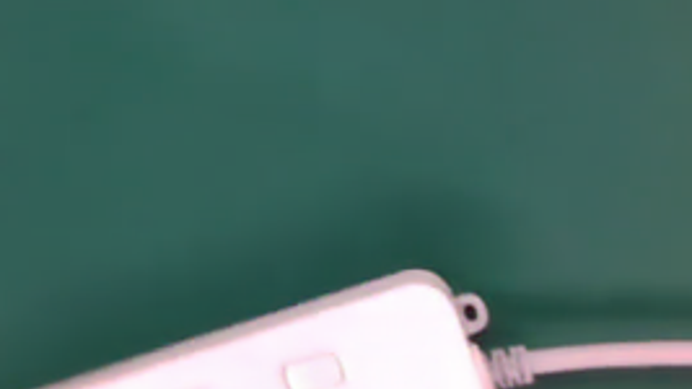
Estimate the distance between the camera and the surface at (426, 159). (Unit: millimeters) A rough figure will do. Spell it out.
Three hundred ninety millimetres.
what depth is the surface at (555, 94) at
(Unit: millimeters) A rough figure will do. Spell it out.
Three hundred eighty-seven millimetres.
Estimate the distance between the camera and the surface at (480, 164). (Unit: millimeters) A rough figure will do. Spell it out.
Three hundred ninety millimetres.
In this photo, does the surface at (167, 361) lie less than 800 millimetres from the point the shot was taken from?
Yes.
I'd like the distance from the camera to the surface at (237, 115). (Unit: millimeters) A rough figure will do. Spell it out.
Three hundred ninety-one millimetres.
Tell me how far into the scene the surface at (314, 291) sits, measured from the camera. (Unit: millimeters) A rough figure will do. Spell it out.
Three hundred ninety-six millimetres.
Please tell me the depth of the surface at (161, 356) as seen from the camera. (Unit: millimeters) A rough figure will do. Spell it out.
Three hundred eighty-seven millimetres.
